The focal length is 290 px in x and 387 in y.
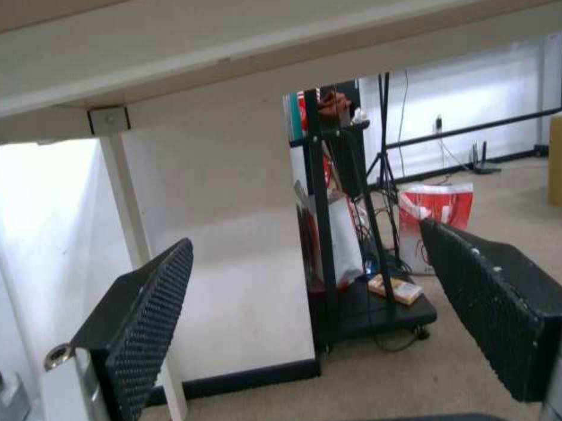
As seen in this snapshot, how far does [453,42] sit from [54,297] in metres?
1.26

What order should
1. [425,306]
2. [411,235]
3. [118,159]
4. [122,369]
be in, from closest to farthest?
[122,369], [118,159], [425,306], [411,235]

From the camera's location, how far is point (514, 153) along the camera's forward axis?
286.4cm

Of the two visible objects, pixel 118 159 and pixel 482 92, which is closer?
pixel 118 159

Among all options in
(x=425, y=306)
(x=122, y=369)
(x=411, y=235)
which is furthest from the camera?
(x=411, y=235)

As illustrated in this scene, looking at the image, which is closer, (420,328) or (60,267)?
(60,267)

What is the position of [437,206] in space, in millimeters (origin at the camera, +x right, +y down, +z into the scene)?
(692, -11, 1282)

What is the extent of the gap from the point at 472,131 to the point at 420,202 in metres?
1.83

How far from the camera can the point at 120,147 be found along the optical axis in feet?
2.49

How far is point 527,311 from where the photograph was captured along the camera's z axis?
7.0 centimetres

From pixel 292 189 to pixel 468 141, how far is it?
2723 millimetres

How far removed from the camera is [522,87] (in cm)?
281.2

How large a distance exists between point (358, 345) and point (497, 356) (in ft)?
3.42

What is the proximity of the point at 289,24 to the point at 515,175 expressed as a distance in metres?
2.97

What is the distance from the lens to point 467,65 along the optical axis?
2.80 meters

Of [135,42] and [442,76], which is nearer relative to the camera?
[135,42]

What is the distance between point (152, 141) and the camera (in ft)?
2.74

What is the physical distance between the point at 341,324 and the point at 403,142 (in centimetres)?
202.3

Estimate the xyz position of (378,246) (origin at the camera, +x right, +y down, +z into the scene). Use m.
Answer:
(0.339, 0.096, 1.010)

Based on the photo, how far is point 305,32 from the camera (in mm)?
251

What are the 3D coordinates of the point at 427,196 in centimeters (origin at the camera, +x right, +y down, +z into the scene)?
(65.5, -4.7, 130.5)

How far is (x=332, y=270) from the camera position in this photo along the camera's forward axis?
3.397ft

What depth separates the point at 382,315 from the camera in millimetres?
1029
